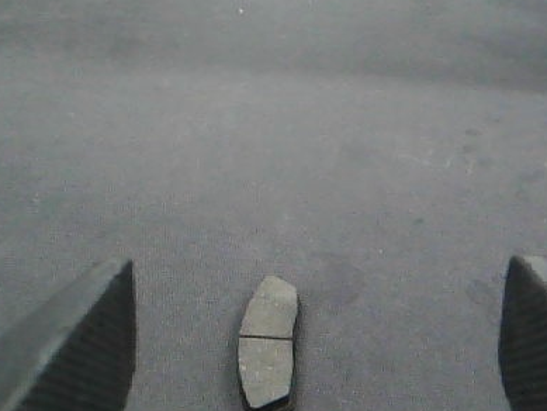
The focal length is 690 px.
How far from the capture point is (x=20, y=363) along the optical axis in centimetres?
8.7

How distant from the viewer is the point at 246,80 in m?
0.722

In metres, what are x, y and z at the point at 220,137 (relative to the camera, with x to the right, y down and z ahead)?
(-0.049, -0.062, 0.634)

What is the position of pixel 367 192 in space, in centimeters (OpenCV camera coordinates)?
(7.7, -1.1, 57.0)

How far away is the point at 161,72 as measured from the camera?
73.4 cm

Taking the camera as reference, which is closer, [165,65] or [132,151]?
[132,151]

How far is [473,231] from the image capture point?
53.0 cm

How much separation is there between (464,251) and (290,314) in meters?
0.148

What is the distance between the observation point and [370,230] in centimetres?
53.2

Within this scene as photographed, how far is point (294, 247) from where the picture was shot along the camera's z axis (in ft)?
1.693

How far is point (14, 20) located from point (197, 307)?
1.723 feet

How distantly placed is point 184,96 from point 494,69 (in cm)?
34.0

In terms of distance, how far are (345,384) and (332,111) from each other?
0.319m

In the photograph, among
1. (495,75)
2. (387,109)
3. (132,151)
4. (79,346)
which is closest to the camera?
(79,346)

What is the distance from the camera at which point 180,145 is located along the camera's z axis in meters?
0.622

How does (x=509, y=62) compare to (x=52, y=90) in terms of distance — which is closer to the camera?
(x=52, y=90)

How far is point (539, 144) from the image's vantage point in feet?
2.064

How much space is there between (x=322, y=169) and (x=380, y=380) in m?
0.218

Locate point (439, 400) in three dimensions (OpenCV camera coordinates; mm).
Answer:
(96, 112, 413)

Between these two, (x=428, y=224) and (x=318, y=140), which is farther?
(x=318, y=140)

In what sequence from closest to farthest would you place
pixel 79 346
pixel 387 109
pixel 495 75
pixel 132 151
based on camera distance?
1. pixel 79 346
2. pixel 132 151
3. pixel 387 109
4. pixel 495 75

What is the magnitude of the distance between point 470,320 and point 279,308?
0.126 m

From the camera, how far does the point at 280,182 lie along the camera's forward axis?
1.903 ft
